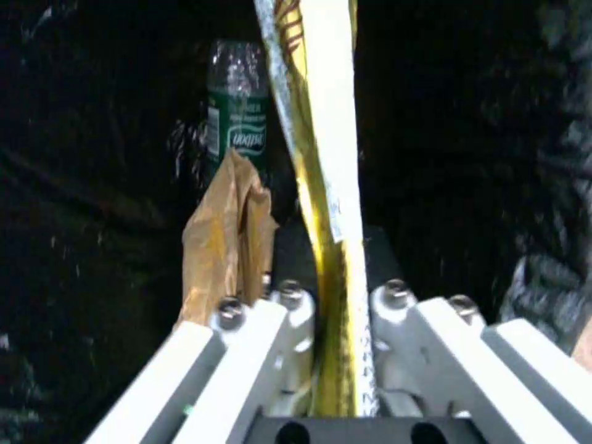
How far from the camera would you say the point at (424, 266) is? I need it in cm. about 20.4 cm
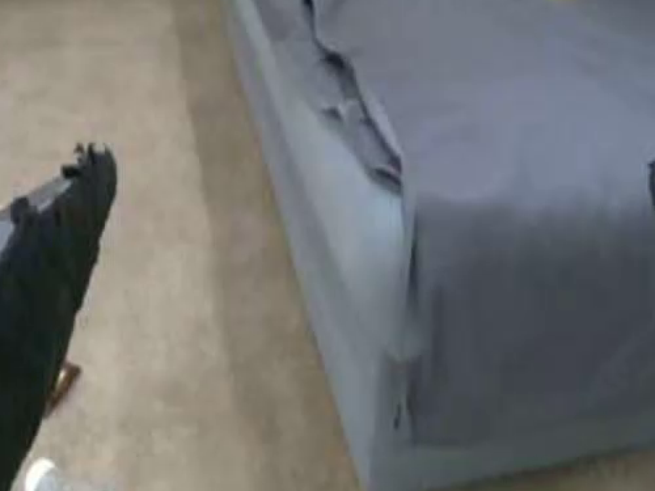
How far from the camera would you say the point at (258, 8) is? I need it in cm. about 99.6 cm
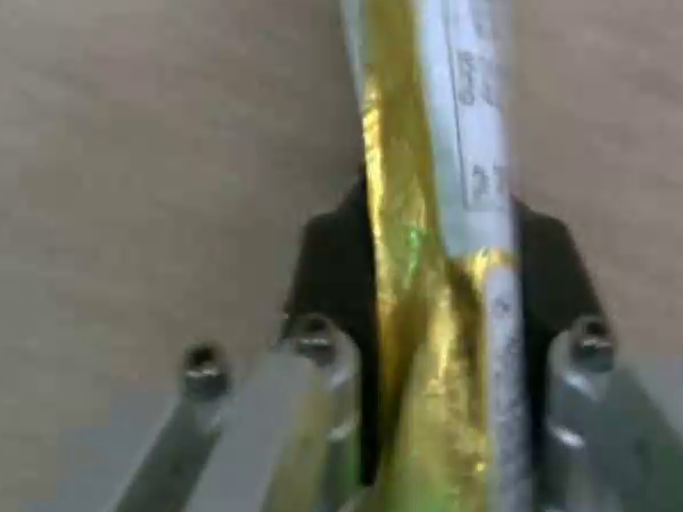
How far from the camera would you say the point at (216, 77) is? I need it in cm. about 12.7 cm
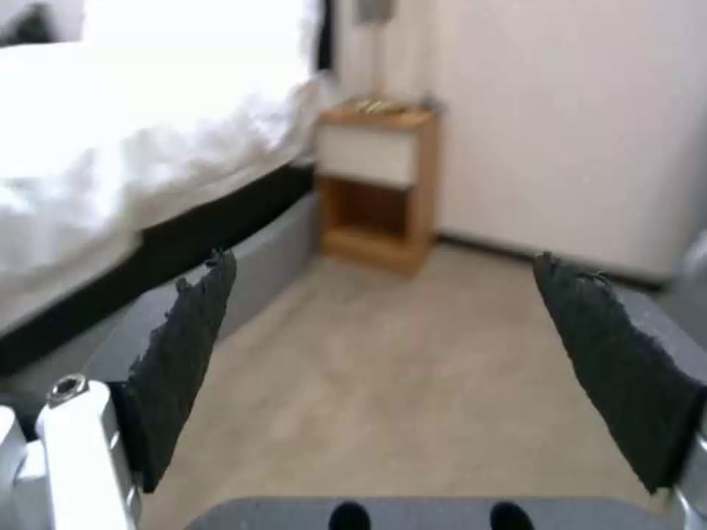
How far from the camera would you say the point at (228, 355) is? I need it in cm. about 103.4 cm
